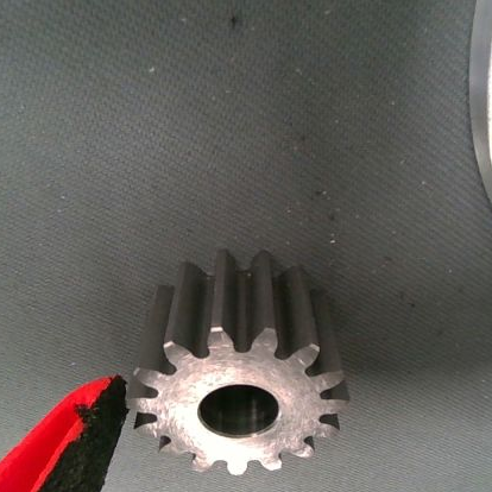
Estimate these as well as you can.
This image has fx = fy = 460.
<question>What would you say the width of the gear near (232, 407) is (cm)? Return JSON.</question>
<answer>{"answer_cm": 3.8}</answer>
